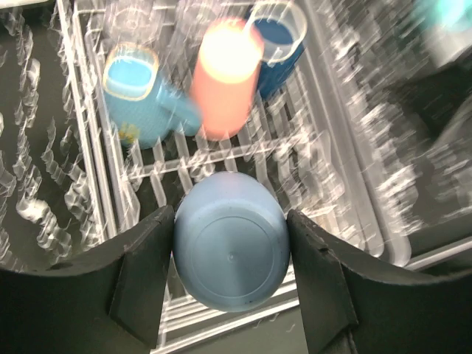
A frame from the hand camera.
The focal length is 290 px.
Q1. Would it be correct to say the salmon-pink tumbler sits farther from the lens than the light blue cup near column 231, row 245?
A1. Yes

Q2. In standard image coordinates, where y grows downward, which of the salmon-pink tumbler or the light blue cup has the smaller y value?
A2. The salmon-pink tumbler

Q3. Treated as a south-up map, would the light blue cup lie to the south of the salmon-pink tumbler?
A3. No

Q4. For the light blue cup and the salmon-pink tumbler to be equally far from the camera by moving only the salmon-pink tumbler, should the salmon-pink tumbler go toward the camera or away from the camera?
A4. Toward the camera

